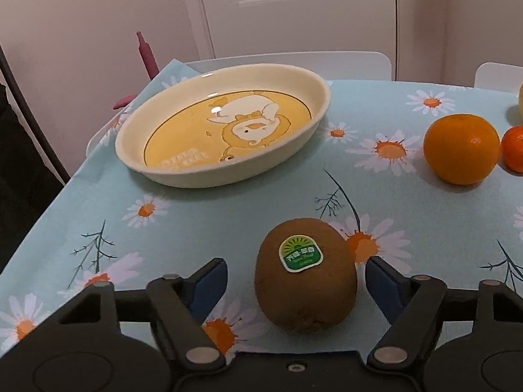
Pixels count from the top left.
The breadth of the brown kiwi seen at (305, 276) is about 0.048 metres.
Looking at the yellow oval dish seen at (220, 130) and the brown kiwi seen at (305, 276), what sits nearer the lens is the brown kiwi.
